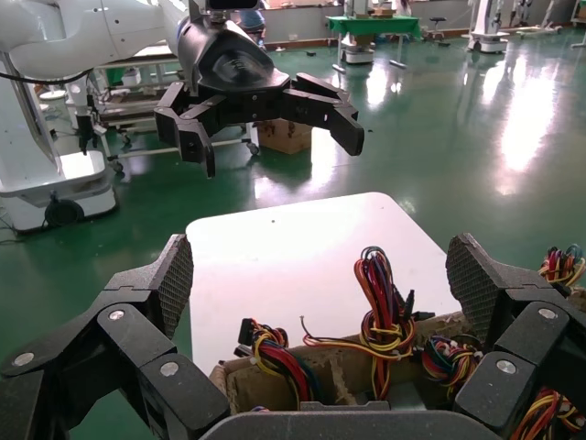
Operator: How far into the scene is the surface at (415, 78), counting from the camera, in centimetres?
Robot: The range from the camera to the surface at (415, 78) is 454.0 centimetres.
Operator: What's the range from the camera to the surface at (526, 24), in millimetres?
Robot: Looking through the camera, the surface at (526, 24) is about 6033 millimetres away.
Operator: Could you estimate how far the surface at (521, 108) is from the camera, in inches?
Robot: In camera coordinates, the surface at (521, 108) has a depth of 141.9 inches.
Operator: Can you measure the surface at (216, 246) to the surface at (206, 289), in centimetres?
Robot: The surface at (206, 289) lies at a distance from the surface at (216, 246) of about 14.4 centimetres.
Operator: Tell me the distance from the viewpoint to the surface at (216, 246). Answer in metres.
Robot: Along the camera's viewing axis, the surface at (216, 246) is 0.925 metres out.
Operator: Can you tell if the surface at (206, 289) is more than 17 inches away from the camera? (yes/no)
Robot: yes
